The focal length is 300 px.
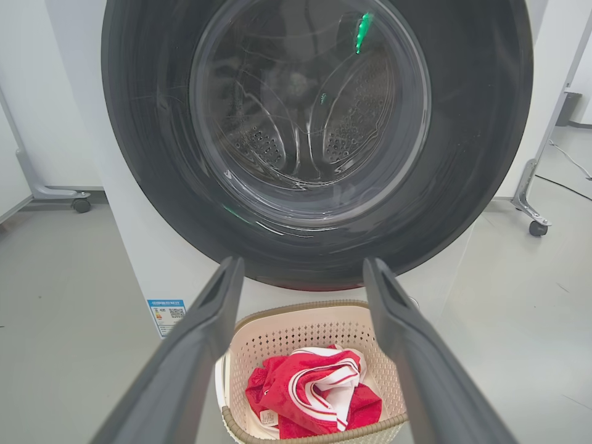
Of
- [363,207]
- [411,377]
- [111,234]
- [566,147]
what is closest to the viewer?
[411,377]

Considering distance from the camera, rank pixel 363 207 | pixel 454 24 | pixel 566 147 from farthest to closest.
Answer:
pixel 566 147 → pixel 363 207 → pixel 454 24

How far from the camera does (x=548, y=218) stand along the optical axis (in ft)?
3.619

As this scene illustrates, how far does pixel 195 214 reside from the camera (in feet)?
1.433

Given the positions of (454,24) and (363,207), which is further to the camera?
(363,207)

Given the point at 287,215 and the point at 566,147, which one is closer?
the point at 287,215

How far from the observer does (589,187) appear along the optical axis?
1.380 meters

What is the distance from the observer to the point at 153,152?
39.9cm

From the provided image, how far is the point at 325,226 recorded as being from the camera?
450 millimetres

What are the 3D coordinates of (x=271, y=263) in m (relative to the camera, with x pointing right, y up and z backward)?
(-0.036, -0.065, -0.461)

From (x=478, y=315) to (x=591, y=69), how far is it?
9.688ft

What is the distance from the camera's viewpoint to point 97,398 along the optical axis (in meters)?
0.521

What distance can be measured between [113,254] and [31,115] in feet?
1.692

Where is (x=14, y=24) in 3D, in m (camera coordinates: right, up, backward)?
(-0.758, 0.535, -0.817)

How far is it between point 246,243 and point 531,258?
907 mm

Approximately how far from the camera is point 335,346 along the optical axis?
0.547m

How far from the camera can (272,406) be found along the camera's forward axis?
43.2 centimetres

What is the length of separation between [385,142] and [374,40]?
127mm

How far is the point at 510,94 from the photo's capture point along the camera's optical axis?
0.304 meters

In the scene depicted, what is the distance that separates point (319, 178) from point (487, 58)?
24.9cm

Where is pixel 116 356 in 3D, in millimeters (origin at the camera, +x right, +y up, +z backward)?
(-358, -269, -598)

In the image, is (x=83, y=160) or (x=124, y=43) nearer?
(x=124, y=43)
